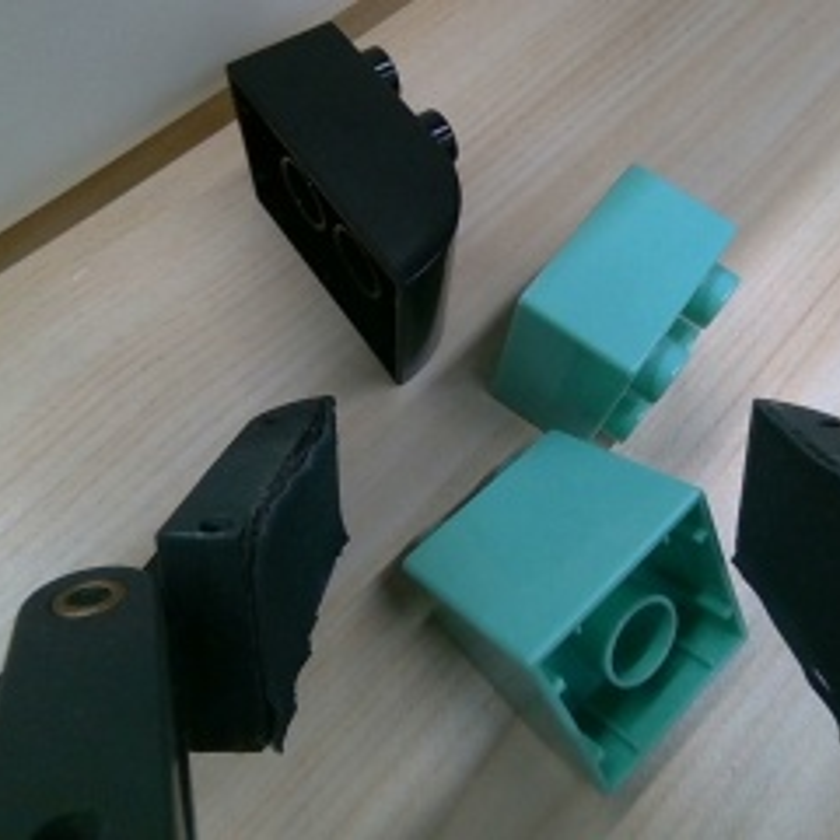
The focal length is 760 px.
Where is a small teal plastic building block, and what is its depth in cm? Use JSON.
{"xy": [568, 568], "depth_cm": 9.4}
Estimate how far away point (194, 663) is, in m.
0.069
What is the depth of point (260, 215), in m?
0.141
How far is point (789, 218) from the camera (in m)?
0.154
